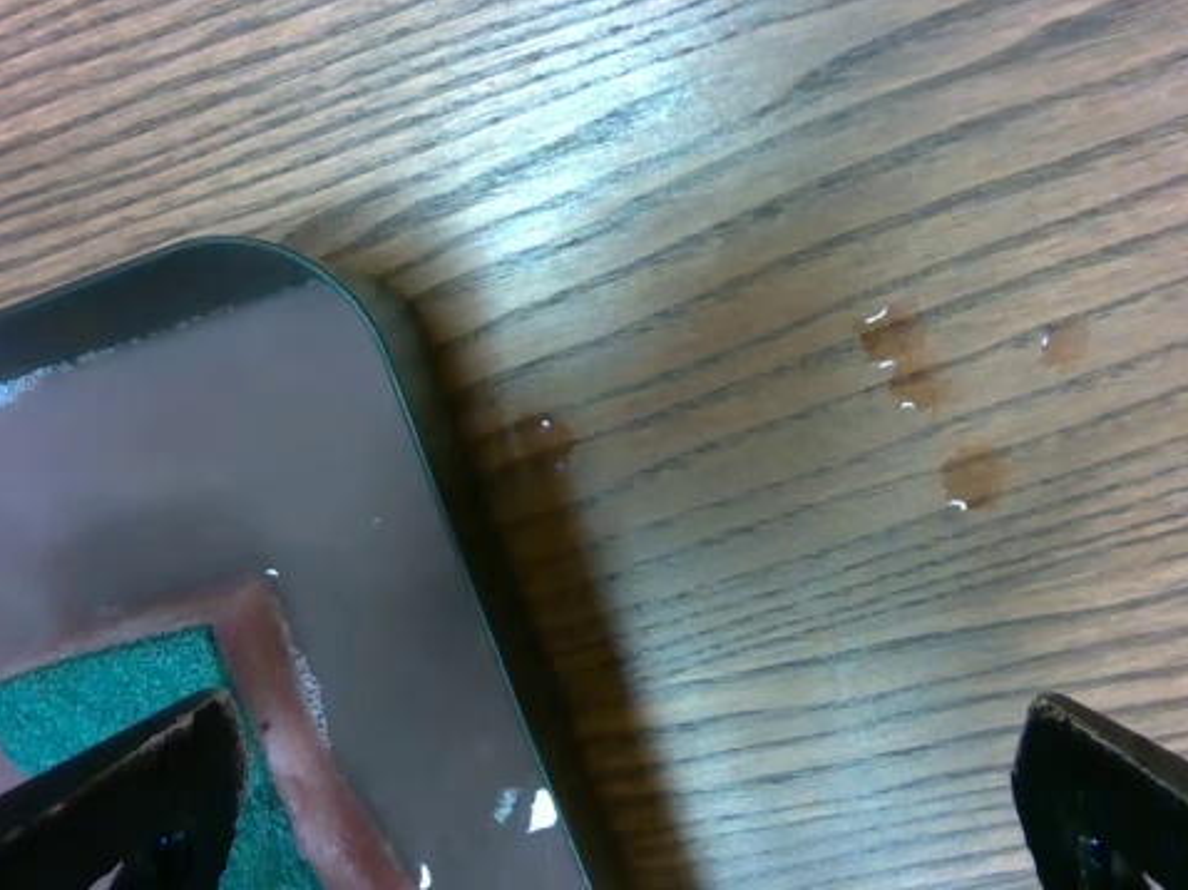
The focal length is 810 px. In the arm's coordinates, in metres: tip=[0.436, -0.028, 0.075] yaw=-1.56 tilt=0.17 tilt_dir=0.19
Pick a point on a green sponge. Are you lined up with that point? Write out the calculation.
Green sponge: pixel (50, 712)
Spot straight below the gripper: (640, 507)
Offset right in the image ≈ -0.123 m
Offset up in the image ≈ -0.041 m
Image right, in the arm's axes = (cos(yaw), sin(yaw)) = (cos(-1.56), sin(-1.56)) = (0.011, -1.000)
Image up, in the arm's axes = (-sin(yaw), cos(yaw)) = (1.000, 0.011)
Move = offset right × image right + offset up × image up = -0.123 × (0.011, -1.000) + (-0.041) × (1.000, 0.011) = (-0.042, 0.123) m
Target = tip + move = (0.436, -0.028) + (-0.042, 0.123) = (0.394, 0.095) m
Distance to move = √((-0.042)² + 0.123²) = 0.130 m
Lined up (within 0.02 m)? 0.130 ≥ 0.02, so no
